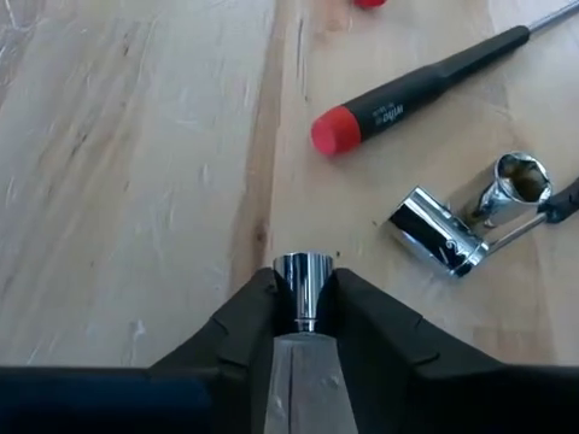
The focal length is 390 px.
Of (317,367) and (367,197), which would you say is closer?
(317,367)

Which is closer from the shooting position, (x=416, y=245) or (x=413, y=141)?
(x=416, y=245)

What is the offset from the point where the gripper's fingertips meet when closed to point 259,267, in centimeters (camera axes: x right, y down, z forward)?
(-1.4, -0.5, 0.4)

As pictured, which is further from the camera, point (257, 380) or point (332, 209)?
point (332, 209)

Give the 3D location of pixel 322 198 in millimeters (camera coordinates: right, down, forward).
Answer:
(10, -6, 125)

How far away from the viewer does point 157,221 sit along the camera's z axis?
11.3 centimetres

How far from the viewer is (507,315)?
122 millimetres

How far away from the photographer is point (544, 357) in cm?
11.9

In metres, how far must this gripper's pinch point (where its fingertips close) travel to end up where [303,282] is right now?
0.01

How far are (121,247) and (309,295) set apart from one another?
55mm

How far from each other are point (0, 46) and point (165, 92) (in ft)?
0.19

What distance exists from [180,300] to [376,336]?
0.06 metres

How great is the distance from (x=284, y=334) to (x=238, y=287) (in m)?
0.02

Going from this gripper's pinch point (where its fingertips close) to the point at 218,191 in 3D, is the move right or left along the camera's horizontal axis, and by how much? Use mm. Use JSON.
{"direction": "left", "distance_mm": 27}

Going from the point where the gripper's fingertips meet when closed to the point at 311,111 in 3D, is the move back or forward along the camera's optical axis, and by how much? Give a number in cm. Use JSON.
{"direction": "forward", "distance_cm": 2.6}

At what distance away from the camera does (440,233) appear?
0.11 m

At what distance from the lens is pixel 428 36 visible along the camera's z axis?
0.519ft

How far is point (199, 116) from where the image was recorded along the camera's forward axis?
12.8 centimetres

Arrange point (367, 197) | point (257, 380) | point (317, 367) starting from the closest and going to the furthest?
point (257, 380) → point (317, 367) → point (367, 197)

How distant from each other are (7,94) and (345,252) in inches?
4.62

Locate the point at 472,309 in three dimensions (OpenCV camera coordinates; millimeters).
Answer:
(55, 28, 120)

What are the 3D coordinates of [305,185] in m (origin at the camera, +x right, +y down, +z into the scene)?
(0.005, -0.010, 0.126)

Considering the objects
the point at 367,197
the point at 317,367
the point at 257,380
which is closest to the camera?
the point at 257,380

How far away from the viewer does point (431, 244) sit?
11.2 centimetres

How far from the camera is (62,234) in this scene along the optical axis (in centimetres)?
10.7

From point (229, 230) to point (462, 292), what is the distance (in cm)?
7.4

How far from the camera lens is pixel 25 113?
0.387 feet
